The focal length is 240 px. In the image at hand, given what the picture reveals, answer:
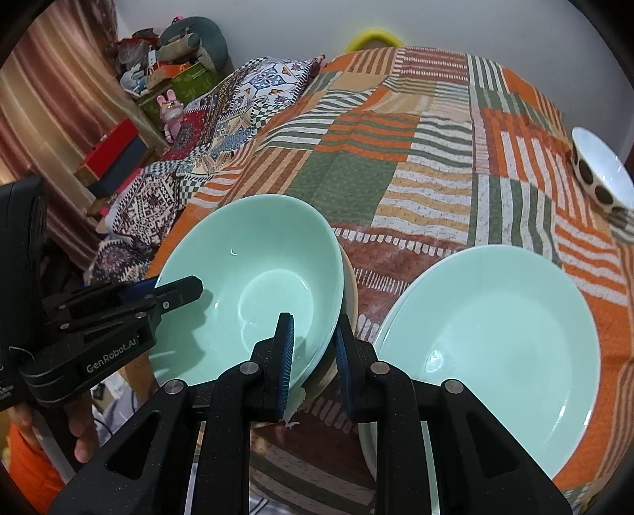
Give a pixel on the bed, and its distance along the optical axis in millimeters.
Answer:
(396, 185), 218 millimeters

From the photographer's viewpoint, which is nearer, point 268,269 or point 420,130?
point 268,269

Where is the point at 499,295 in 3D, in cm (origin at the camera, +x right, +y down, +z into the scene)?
(13.1, 2.2, 13.1)

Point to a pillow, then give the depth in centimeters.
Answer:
[253, 91], 51.1 centimeters

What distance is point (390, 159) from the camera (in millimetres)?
242

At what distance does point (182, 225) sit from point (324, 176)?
223 millimetres

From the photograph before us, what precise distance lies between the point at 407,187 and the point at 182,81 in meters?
1.40

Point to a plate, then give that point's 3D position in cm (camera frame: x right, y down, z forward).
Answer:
(495, 337), at (12.2, 4.9, 12.2)

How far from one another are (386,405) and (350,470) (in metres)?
0.10

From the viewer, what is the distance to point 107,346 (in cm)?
7.5

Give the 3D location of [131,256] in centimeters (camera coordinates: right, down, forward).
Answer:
(-42.3, -1.7, 47.0)

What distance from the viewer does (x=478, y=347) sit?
12.4 cm

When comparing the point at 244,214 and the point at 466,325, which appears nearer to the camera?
the point at 466,325

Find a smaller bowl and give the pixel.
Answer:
(602,174)

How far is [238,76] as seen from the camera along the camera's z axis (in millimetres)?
614

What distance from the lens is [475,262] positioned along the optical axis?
13.8 centimetres

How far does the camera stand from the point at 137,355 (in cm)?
9.1

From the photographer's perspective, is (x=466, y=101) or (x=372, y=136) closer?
(x=372, y=136)

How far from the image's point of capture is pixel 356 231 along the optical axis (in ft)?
0.67

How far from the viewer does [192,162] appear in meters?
0.51

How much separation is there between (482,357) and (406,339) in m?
0.06
